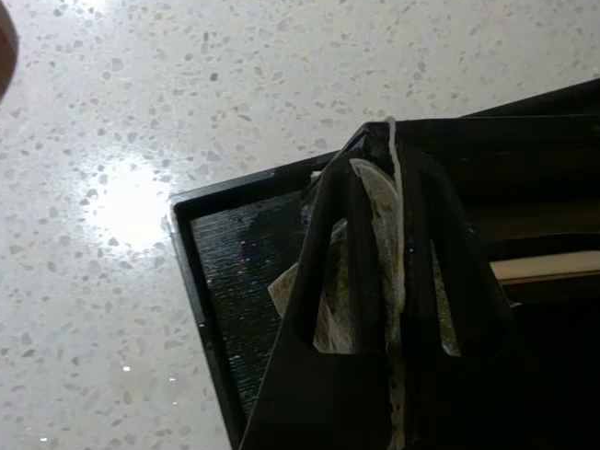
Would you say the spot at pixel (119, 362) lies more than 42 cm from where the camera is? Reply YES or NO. NO
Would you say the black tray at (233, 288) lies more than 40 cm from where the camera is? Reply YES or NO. NO
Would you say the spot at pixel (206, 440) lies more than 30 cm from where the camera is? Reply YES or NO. NO
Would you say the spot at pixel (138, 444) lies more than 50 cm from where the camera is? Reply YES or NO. NO
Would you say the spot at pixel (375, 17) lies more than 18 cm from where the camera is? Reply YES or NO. YES
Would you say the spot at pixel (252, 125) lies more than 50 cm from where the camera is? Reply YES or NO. NO
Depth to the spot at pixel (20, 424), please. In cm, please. roughly 20.4 cm
